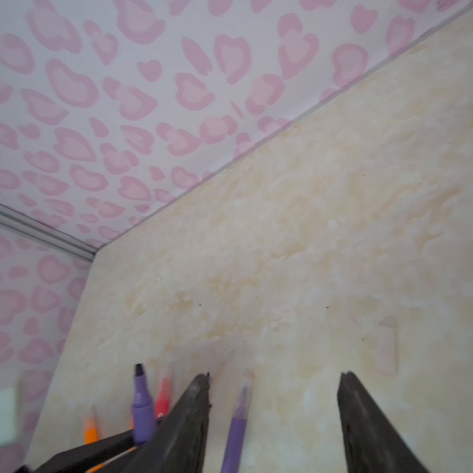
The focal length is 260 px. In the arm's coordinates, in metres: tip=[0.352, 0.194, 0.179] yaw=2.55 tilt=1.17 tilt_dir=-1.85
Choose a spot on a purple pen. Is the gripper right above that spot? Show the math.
Purple pen: pixel (233, 452)
Where the gripper would land: (393, 410)
Error right in the image ≈ -0.156 m
Error up in the image ≈ -0.028 m
Image right, in the arm's axes = (cos(yaw), sin(yaw)) = (cos(2.55), sin(2.55)) = (-0.830, 0.558)
Image up, in the arm's axes = (-sin(yaw), cos(yaw)) = (-0.558, -0.830)
Move = error right × image right + error up × image up = -0.156 × (-0.830, 0.558) + (-0.028) × (-0.558, -0.830) = (0.145, -0.064) m
Goal = tip + move = (0.352, 0.194) + (0.145, -0.064) = (0.497, 0.130) m
Length of the move = √(0.145² + (-0.064)²) = 0.158 m
Lined up (within 0.02 m)? 0.158 ≥ 0.02, so no
